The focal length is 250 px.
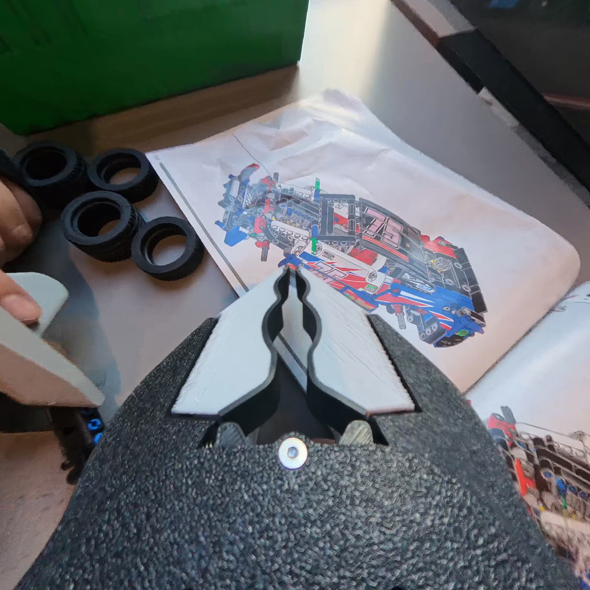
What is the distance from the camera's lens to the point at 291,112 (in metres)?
0.230

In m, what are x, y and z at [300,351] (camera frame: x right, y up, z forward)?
(0.003, -0.035, 0.154)

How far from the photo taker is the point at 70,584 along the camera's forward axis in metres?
0.036

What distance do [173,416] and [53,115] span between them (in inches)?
10.97

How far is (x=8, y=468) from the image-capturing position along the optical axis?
12.8 cm

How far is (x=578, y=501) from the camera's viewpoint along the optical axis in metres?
0.106

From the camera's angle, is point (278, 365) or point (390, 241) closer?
point (278, 365)

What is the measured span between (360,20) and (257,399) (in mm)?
431

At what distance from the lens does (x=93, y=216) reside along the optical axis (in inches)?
6.66

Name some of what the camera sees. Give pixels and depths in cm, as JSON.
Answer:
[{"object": "green box", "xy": [127, 48], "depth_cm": 18.7}, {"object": "open booklet", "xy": [542, 383], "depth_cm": 12.5}, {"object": "instruction sheet", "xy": [367, 153], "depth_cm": 20.9}]

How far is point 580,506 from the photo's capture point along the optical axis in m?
0.106

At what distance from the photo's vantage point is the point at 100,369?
0.147 m

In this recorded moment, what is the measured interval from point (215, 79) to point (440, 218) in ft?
0.792

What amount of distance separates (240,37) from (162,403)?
0.293 m

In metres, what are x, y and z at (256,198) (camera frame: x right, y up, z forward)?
(-0.030, 0.074, 0.190)

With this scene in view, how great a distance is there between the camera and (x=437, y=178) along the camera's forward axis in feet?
0.663

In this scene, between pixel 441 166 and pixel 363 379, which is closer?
pixel 363 379

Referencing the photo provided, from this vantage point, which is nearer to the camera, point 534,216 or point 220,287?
point 220,287
